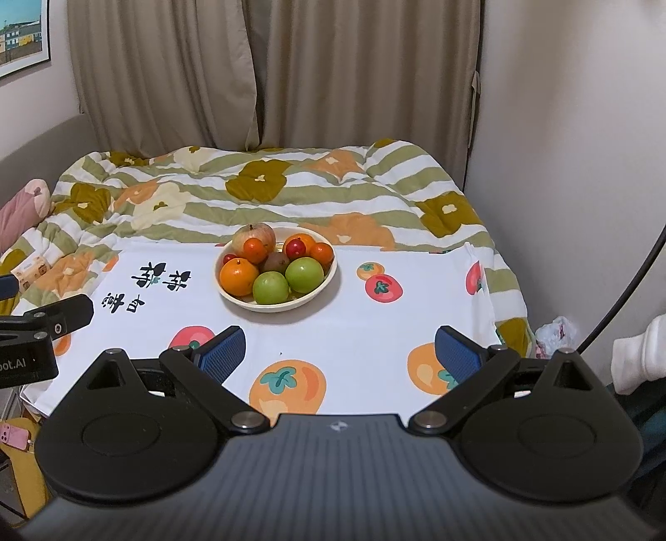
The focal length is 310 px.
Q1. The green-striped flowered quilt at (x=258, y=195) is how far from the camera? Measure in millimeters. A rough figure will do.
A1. ~1076 millimetres

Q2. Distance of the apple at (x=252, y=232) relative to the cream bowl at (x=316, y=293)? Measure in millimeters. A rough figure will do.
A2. ~148 millimetres

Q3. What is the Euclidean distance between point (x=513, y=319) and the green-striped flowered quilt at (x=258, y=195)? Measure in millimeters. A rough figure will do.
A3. ~899 millimetres

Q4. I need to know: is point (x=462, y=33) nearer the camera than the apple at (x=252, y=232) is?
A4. no

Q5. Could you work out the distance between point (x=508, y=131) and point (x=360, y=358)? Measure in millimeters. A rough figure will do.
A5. ~1114 millimetres

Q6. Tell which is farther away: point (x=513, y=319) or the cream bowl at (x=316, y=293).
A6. point (x=513, y=319)

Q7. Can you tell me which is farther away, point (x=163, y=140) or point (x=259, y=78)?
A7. point (x=163, y=140)

